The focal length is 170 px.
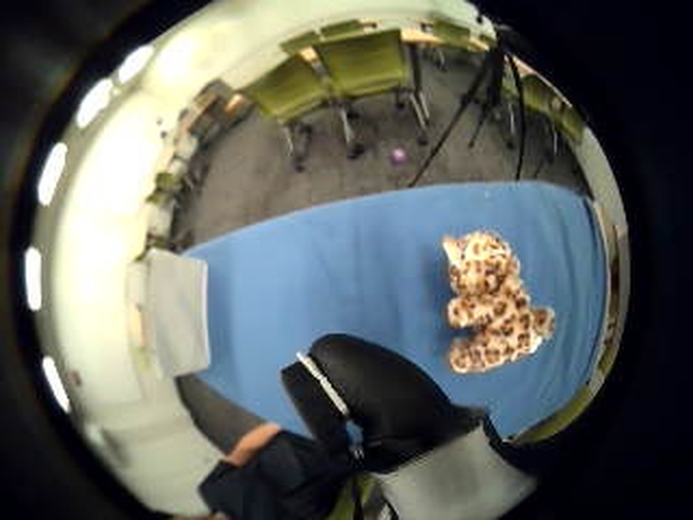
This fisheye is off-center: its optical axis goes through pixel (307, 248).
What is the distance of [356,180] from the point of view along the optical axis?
1.020 metres

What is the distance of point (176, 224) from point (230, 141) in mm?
1576

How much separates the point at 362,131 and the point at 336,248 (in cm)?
126.8

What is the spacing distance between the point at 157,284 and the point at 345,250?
446 millimetres

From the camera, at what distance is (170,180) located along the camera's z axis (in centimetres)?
182.4

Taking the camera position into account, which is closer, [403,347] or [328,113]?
[403,347]

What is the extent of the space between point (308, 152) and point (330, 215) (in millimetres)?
1255

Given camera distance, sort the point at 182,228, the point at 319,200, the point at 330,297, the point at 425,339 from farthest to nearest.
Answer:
the point at 182,228
the point at 319,200
the point at 330,297
the point at 425,339

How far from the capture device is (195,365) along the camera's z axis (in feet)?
1.140

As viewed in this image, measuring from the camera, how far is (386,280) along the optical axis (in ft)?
0.742

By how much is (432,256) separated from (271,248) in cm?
27.9

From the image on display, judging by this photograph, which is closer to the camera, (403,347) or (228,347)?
(403,347)

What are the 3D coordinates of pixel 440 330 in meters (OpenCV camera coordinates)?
(0.180, 0.111, 0.174)

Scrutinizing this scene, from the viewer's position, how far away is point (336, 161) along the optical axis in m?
1.132

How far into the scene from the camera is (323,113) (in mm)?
1350

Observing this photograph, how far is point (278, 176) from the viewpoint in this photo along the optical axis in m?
1.387

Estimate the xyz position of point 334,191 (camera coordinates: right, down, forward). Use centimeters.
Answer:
(17.7, -38.3, 108.0)

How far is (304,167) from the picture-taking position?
4.150 feet

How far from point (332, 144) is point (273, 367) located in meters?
1.428

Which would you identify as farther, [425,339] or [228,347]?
[228,347]

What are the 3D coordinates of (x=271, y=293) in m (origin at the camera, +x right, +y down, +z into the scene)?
(-0.069, 0.085, 0.309)

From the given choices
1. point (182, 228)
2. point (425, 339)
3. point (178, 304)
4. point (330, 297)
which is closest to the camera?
point (425, 339)

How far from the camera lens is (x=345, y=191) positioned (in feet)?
3.413
